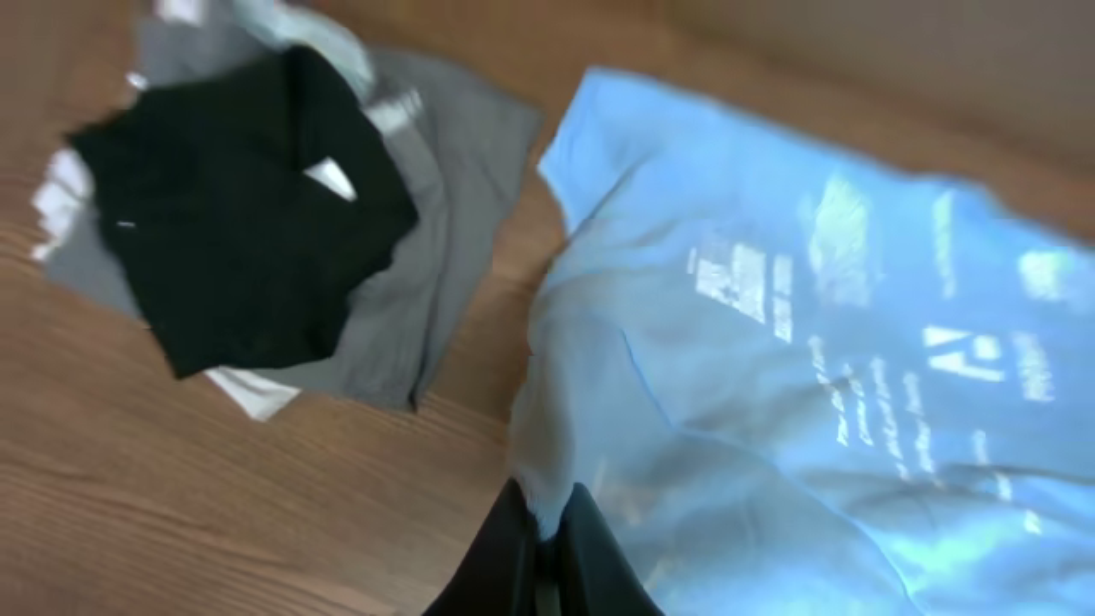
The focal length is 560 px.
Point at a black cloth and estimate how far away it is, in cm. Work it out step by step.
Position in the image: (245, 247)
Opposite edges: (192, 84), (323, 357)
Apparent size = sqrt((323 - 192)^2 + (357 - 84)^2) = 303 px
Physical size: about 20.1 cm
Distance = focal length * physical size / apparent size = 560 * 20.1 / 303 = 37.1 cm
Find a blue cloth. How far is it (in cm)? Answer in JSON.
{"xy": [804, 394], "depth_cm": 42.8}
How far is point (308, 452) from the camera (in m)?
0.442
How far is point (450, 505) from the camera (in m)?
0.435
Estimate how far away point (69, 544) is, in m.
0.433
